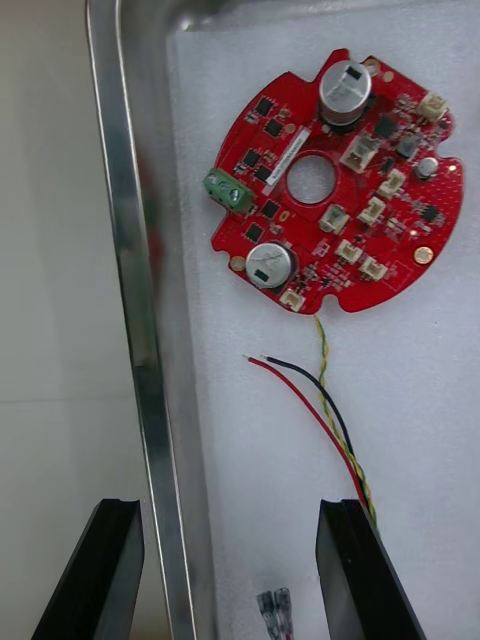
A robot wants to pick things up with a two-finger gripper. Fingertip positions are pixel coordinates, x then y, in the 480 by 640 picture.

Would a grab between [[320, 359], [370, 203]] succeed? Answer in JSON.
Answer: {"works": false, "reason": "misses"}

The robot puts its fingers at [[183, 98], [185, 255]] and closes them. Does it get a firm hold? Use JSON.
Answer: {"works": false, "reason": "misses"}

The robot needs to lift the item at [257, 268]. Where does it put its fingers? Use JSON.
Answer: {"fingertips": [[223, 263], [321, 268]]}

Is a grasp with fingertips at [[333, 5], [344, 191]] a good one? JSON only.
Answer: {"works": true}

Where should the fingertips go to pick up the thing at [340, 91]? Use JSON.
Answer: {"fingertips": [[288, 94], [398, 107]]}

